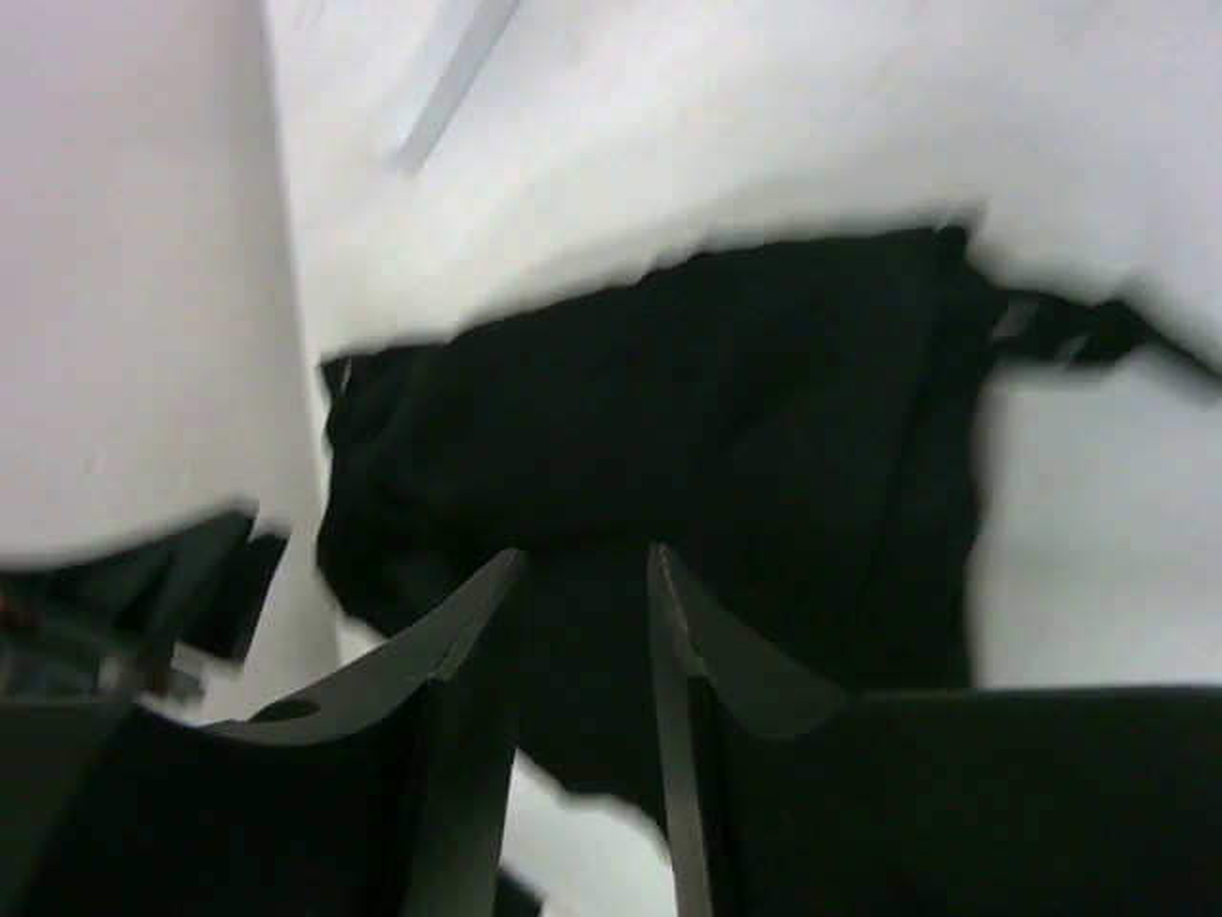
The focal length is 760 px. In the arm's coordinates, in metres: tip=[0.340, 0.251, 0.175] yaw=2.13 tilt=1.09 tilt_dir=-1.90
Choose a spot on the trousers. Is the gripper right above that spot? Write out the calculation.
Trousers: pixel (724, 419)
Where the gripper would land: (880, 500)
Gap right in the image ≈ -0.059 m
Gap up in the image ≈ 0.021 m
Image right, in the arm's axes = (cos(yaw), sin(yaw)) = (cos(2.13), sin(2.13)) = (-0.531, 0.848)
Image up, in the arm's axes = (-sin(yaw), cos(yaw)) = (-0.848, -0.531)
Move = gap right × image right + gap up × image up = -0.059 × (-0.531, 0.848) + 0.021 × (-0.848, -0.531) = (0.014, -0.061) m
Target = tip + move = (0.340, 0.251) + (0.014, -0.061) = (0.354, 0.190) m
Length of the move = √(0.014² + (-0.061)²) = 0.063 m
Lined up (within 0.02 m)? 0.063 ≥ 0.02, so no
